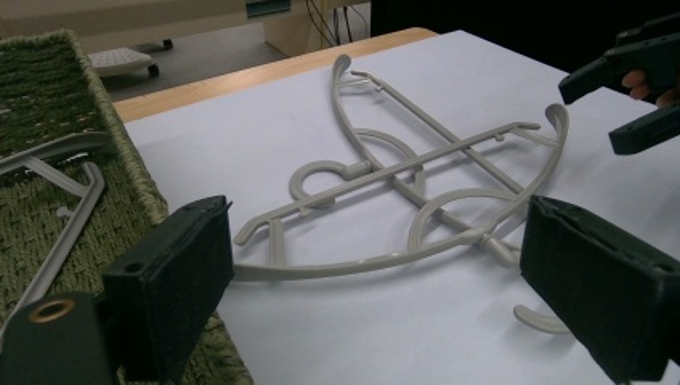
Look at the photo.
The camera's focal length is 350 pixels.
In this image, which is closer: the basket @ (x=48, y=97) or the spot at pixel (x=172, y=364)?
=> the spot at pixel (x=172, y=364)
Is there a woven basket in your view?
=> Yes, there is a woven basket on the left.
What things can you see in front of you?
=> I can see pale grey hangers, a woven basket, a white tabletop, dark gripper fingers and part of a person's hand.
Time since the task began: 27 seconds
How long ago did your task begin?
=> My task began 27 seconds ago.
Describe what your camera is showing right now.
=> Two pale grey plastic hangers lie overlapping on a white table surface between my dark gripper fingers, with a woven basket holding another pale hanger on the left and another dark gripper with a hand at the upper right.
